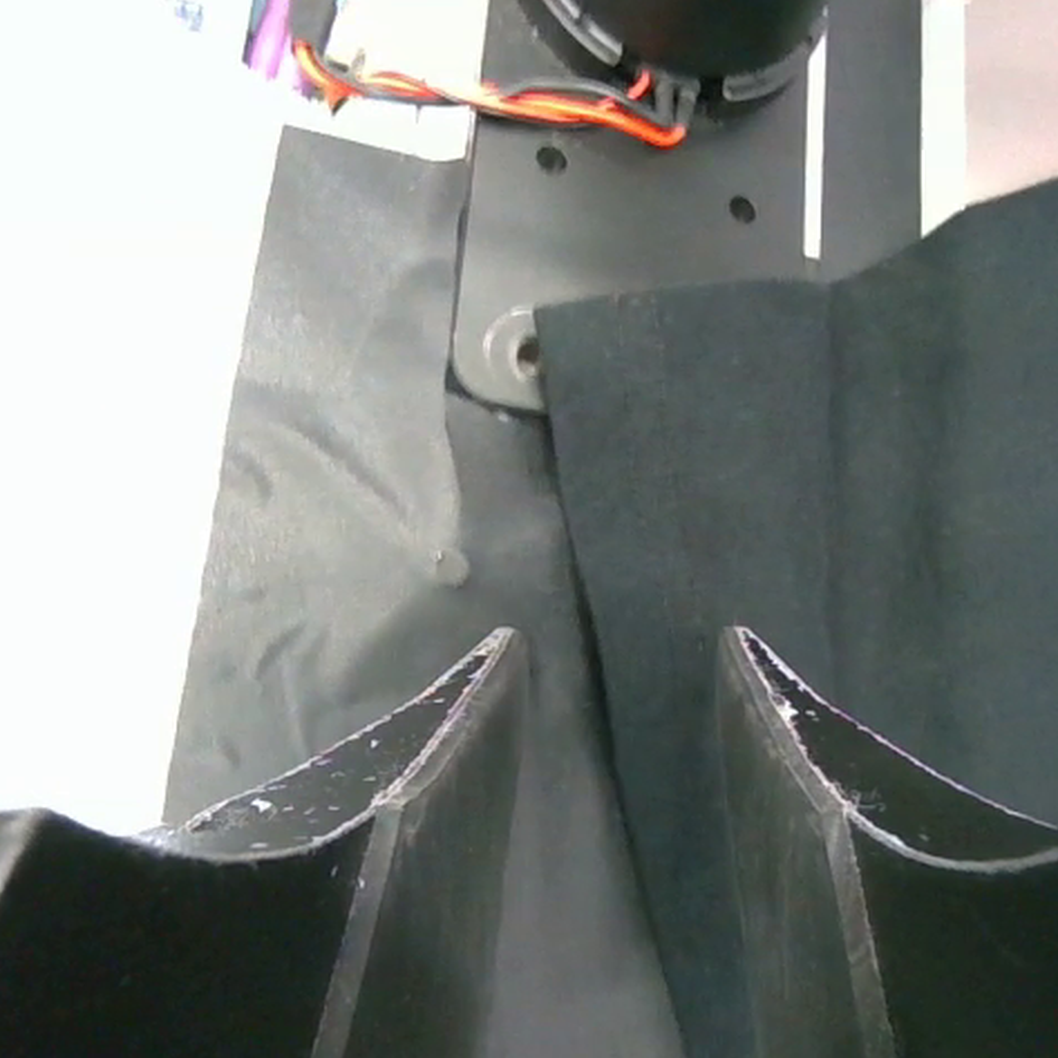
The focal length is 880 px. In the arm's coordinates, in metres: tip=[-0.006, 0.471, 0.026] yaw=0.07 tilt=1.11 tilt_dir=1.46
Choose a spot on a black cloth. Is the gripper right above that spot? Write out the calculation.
Black cloth: pixel (1007, 479)
Going straight down, the gripper lands at: (600, 655)
Error right in the picture ≈ 0.097 m
Error up in the picture ≈ 0.042 m
Picture right, in the arm's axes = (cos(yaw), sin(yaw)) = (cos(0.07), sin(0.07)) = (0.998, 0.070)
Picture up, in the arm's axes = (-sin(yaw), cos(yaw)) = (-0.070, 0.998)
Move = error right × picture right + error up × picture up = 0.097 × (0.998, 0.070) + 0.042 × (-0.070, 0.998) = (0.094, 0.049) m
New position = tip + move = (-0.006, 0.471) + (0.094, 0.049) = (0.088, 0.520) m
Length of the move = √(0.094² + 0.049²) = 0.106 m
Lined up (within 0.02 m)? 0.106 ≥ 0.02, so no
